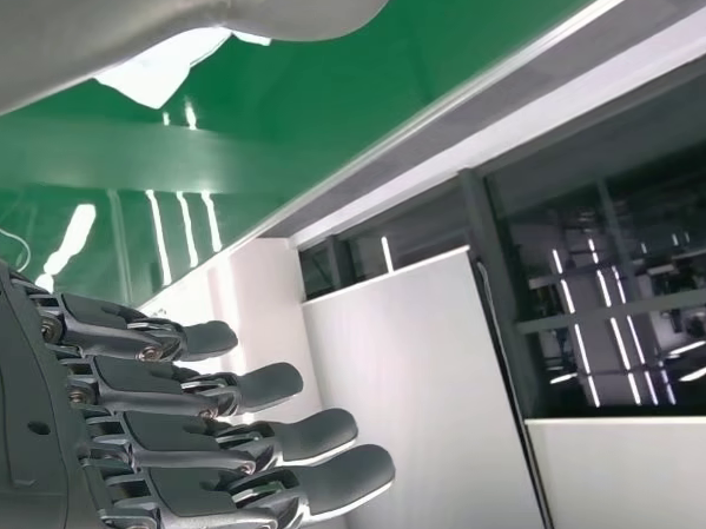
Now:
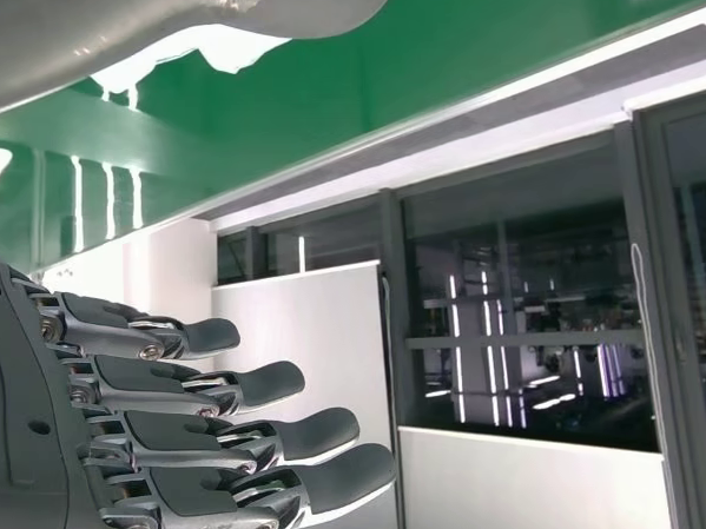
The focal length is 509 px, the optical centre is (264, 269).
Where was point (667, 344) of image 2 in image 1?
out of view
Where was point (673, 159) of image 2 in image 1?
out of view
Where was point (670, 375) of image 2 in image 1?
out of view
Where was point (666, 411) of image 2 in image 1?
out of view
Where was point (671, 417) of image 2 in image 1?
out of view
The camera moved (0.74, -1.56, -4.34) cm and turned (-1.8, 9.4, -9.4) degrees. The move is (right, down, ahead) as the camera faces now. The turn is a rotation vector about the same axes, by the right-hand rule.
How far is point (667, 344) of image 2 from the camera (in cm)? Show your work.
In image 1: out of view, so can't triangulate
Estimated depth ≈ 219.1 cm
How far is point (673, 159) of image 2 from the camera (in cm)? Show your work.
In image 1: out of view, so can't triangulate
Estimated depth ≈ 228.8 cm
